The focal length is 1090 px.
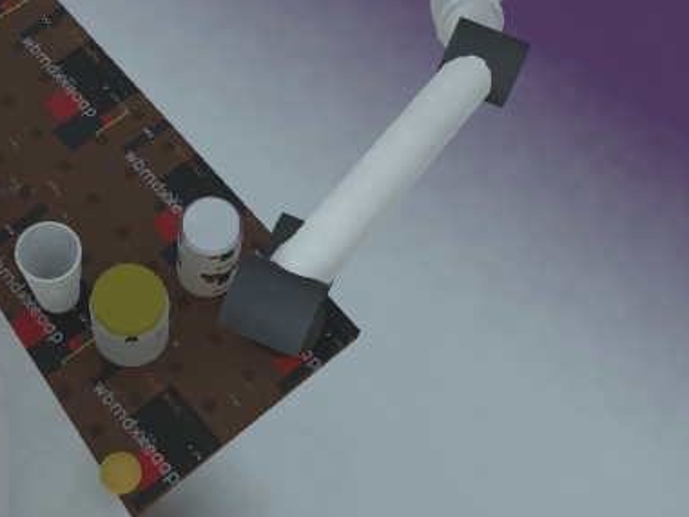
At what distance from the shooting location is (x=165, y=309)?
3.573 feet

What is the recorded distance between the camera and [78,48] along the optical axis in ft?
4.258

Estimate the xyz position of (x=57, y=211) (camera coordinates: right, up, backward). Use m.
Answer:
(-0.325, 0.054, -1.209)

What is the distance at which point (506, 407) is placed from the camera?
2.125 meters

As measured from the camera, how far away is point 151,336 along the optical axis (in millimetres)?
1081

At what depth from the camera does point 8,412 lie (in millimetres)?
1108

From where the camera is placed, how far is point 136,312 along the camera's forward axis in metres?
1.064

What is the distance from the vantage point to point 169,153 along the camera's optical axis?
4.134ft

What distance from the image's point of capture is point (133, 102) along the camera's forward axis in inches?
50.37

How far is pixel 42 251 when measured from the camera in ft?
3.679
